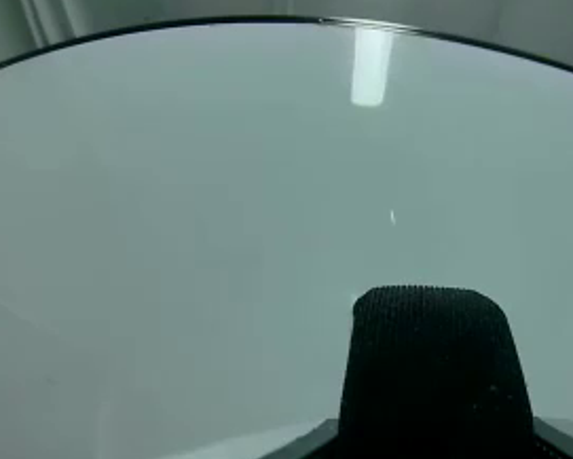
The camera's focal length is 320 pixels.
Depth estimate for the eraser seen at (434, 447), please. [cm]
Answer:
7.5 cm
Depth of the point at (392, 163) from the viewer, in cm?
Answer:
22.9 cm
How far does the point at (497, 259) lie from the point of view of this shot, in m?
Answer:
0.172 m
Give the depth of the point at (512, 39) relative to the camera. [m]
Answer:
1.811 m
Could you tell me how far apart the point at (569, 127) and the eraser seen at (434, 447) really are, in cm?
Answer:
35.8 cm
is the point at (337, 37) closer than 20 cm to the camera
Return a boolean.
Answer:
False
